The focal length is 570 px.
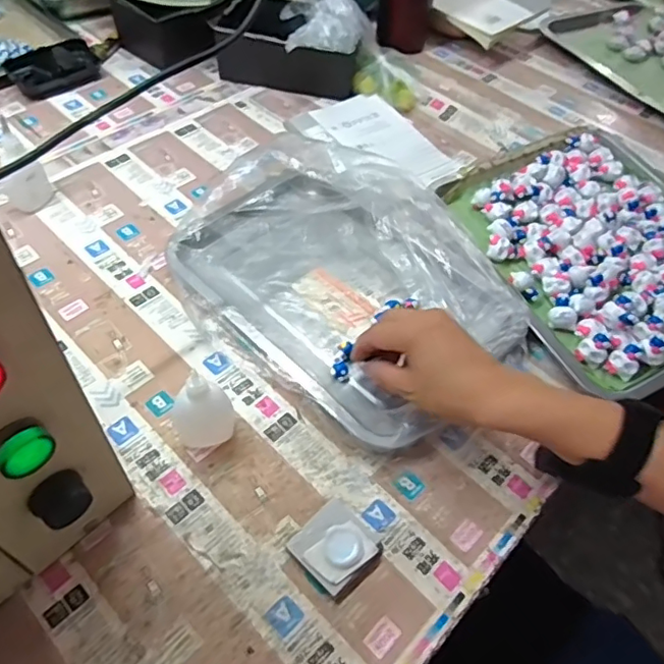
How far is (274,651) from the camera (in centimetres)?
36.6

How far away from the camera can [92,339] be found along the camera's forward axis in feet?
1.642

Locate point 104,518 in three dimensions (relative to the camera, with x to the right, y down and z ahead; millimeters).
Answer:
(-163, 134, 405)

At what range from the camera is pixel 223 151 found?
67.9cm

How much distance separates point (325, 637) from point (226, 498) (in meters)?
0.118

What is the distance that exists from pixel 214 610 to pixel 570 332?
387 millimetres

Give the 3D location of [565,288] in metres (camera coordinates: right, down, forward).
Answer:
(0.226, -0.042, 0.547)

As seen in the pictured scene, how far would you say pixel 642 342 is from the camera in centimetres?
51.0

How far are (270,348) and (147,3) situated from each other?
507 mm

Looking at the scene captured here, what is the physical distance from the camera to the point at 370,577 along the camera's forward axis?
0.397 metres

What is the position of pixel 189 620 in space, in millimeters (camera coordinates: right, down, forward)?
(-94, 190, 373)

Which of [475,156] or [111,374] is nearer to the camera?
[111,374]

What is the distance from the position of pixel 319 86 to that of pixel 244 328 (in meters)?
0.412

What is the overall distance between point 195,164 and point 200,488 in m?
0.391

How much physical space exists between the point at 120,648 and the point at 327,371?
25.0 cm

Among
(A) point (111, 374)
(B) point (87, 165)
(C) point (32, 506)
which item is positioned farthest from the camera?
(B) point (87, 165)

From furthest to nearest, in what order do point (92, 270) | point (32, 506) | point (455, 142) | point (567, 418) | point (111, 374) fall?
1. point (455, 142)
2. point (92, 270)
3. point (111, 374)
4. point (567, 418)
5. point (32, 506)

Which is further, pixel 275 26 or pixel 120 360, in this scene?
pixel 275 26

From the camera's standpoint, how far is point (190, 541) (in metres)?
0.403

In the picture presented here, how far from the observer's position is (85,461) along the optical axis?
34.8cm

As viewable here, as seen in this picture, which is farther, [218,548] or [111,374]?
[111,374]

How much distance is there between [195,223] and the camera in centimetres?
55.8

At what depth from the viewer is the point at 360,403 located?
0.482 metres
